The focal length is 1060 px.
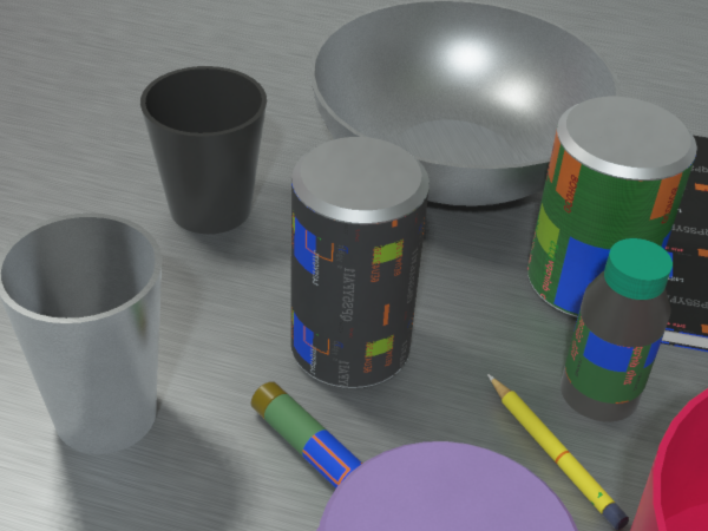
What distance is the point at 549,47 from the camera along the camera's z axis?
74.1 cm

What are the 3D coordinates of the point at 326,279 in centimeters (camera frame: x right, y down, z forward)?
(-1.3, 0.7, 51.2)

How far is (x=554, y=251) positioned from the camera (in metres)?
0.593

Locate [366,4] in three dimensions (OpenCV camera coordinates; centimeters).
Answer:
(1.0, -21.6, 87.8)

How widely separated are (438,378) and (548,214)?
110 millimetres

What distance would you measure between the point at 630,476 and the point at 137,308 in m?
0.259

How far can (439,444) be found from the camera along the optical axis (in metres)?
0.347

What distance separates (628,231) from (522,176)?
8.0 cm

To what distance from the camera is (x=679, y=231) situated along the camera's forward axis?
658 millimetres

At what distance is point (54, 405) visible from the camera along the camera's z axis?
502mm

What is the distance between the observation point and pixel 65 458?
0.523 metres

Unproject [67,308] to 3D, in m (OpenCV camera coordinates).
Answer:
(-0.142, 0.021, 0.526)

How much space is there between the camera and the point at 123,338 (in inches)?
18.44

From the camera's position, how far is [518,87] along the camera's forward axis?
753 mm

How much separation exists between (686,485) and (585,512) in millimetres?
50

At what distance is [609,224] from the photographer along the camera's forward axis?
1.838 ft
